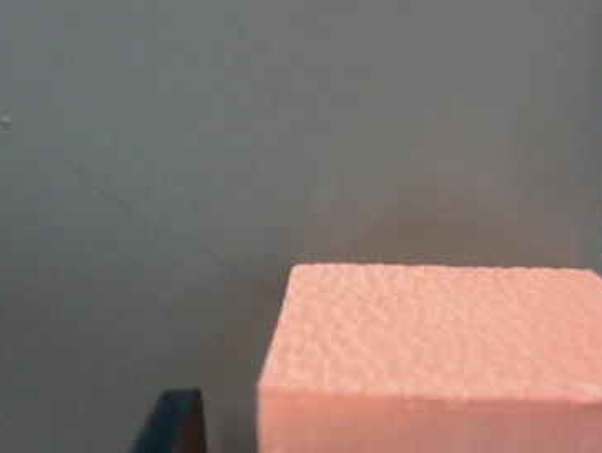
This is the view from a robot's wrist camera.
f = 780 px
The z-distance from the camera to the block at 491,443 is 3.8 in.
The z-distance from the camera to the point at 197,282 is 6.3 in.
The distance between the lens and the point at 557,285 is 5.7 in.
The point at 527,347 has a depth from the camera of 4.4 in.
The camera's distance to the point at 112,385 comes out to 6.5 in.
